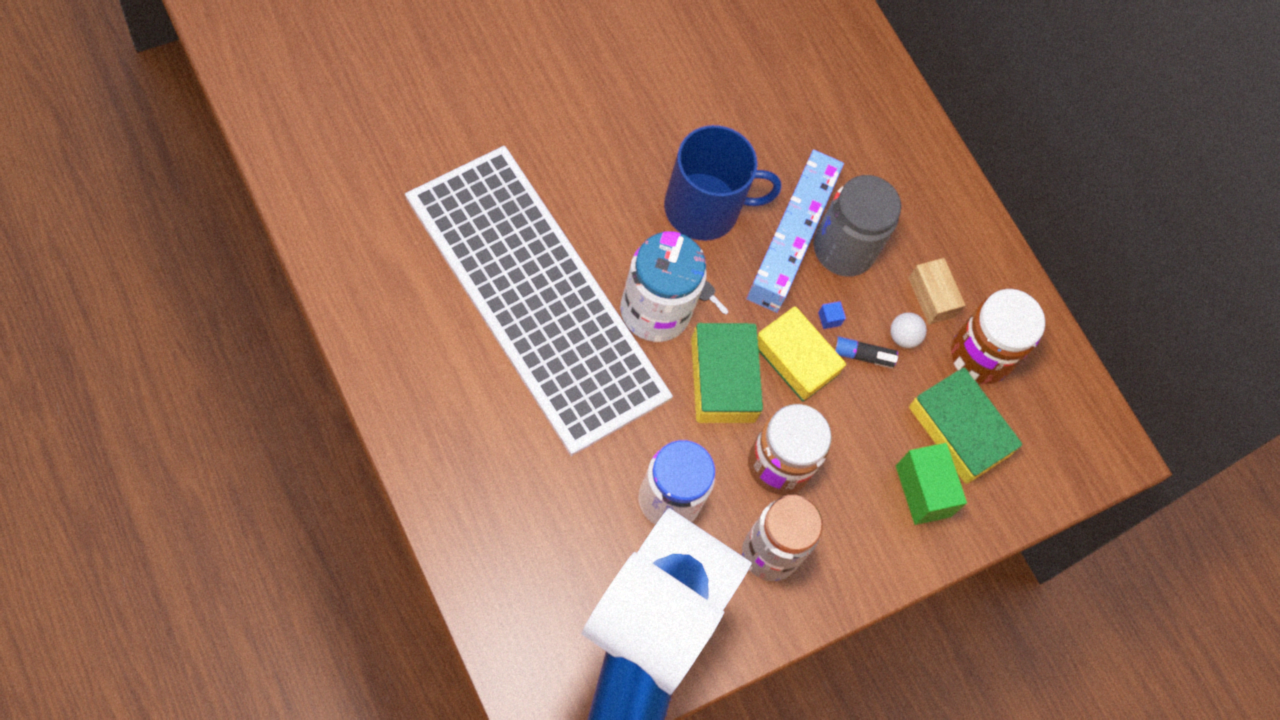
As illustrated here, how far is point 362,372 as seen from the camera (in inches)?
62.86

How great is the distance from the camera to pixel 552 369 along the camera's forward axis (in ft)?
5.274

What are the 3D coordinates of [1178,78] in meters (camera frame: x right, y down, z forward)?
(0.611, -0.319, 1.676)

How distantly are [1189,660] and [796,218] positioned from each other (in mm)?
1229

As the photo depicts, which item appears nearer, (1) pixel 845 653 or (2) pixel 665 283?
(2) pixel 665 283

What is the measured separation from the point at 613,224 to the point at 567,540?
0.379 meters

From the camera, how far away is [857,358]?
1.664 metres

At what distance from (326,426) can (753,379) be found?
101.4cm

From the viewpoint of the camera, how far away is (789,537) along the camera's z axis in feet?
4.791

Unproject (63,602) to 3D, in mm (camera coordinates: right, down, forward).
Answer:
(-873, 367, 2239)

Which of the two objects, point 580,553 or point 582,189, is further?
point 582,189

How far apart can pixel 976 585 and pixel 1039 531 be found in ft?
2.740

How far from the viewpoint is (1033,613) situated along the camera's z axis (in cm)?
242.7

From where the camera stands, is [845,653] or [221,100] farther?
[845,653]

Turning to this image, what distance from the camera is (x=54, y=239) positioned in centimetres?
245.8

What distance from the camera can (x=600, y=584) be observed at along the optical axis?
5.057ft

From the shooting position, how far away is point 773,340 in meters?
1.635
